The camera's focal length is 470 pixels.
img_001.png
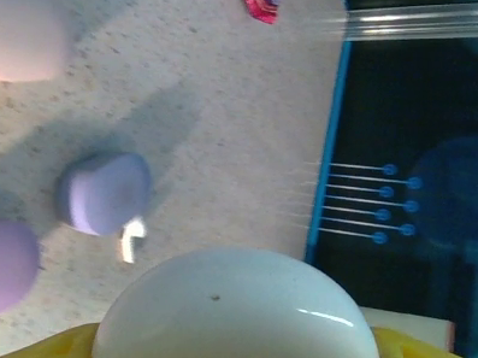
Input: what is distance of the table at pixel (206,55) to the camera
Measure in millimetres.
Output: 382 millimetres
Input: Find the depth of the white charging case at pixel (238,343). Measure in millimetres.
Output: 69 millimetres
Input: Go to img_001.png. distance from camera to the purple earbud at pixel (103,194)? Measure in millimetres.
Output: 249 millimetres
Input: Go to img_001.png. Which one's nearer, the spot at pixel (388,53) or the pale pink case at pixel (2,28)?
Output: The pale pink case at pixel (2,28)
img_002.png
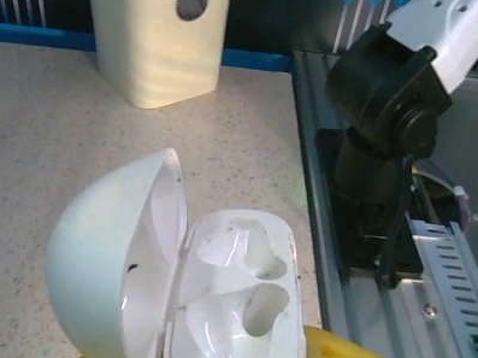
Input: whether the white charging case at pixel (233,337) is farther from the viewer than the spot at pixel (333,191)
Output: No
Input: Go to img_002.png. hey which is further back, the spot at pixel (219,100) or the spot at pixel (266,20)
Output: The spot at pixel (266,20)
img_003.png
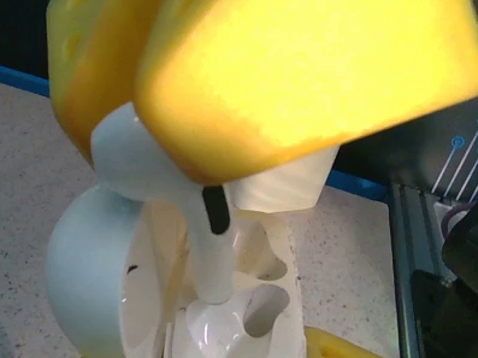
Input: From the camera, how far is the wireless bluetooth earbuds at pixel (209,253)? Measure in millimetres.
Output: 64 millimetres
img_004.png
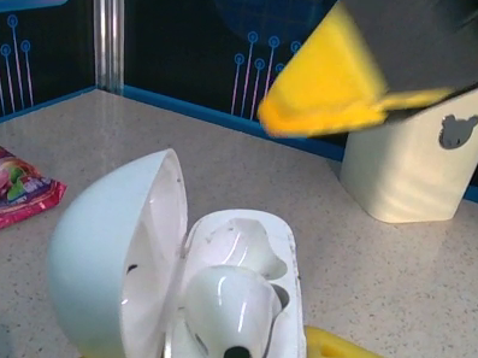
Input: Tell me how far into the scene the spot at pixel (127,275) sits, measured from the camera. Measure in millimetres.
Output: 60 millimetres
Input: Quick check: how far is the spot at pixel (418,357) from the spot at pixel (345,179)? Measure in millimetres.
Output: 275 millimetres
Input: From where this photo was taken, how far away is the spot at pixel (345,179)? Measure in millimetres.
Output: 606 millimetres
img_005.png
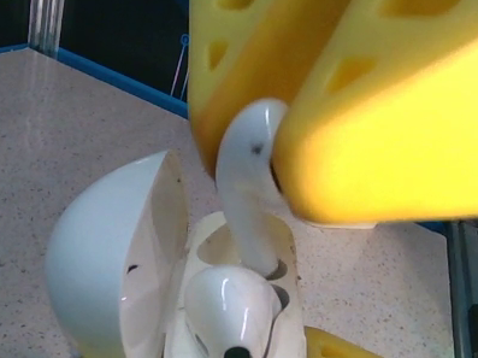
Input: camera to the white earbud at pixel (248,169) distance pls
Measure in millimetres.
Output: 63 millimetres
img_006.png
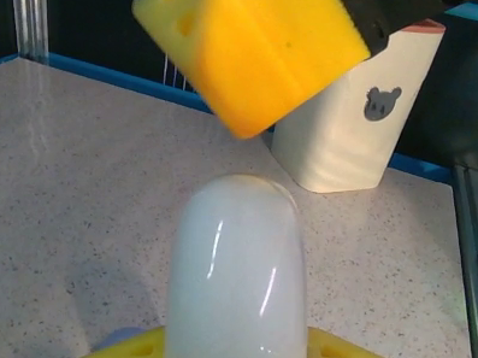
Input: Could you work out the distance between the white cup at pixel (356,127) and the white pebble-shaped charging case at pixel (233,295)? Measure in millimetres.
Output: 484 millimetres
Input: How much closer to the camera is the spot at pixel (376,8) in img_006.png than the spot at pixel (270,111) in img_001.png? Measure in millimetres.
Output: 389 millimetres
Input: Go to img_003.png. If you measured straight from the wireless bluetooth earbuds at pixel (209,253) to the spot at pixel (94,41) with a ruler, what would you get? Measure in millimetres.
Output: 32 millimetres
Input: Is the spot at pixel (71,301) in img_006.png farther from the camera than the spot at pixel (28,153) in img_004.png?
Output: No
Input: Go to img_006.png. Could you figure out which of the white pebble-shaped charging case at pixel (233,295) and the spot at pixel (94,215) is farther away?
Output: The spot at pixel (94,215)
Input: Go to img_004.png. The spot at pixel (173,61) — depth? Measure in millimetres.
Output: 829 millimetres
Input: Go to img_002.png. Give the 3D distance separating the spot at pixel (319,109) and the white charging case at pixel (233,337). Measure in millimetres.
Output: 521 millimetres
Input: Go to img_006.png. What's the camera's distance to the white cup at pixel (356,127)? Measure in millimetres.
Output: 522 millimetres
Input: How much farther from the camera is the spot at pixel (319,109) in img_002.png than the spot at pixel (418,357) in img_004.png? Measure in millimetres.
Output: 197 millimetres
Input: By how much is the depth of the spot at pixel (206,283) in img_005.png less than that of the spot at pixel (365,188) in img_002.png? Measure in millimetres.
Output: 345 millimetres
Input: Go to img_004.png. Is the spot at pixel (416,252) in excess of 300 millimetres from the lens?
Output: Yes
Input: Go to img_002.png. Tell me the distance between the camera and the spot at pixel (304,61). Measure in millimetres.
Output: 665 millimetres
